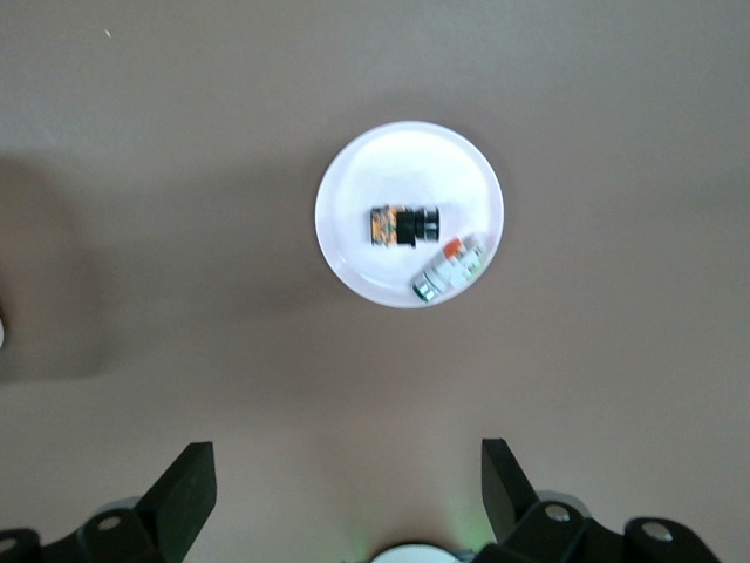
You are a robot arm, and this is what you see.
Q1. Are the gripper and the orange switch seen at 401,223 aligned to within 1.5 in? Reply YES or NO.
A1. NO.

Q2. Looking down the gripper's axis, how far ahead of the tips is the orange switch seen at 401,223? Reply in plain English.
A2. The forward offset of the orange switch seen at 401,223 from the gripper's fingertips along the gripper's pointing direction is 28.6 cm.

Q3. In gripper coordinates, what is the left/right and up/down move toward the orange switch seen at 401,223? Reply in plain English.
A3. Aligning the claw with the orange switch seen at 401,223 in the tool frame takes 3.6 cm right and 8.5 cm up.

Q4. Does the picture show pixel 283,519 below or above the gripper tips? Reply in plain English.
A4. In the picture, pixel 283,519 is below the gripper tips.

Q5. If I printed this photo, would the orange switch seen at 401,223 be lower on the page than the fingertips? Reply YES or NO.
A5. NO.

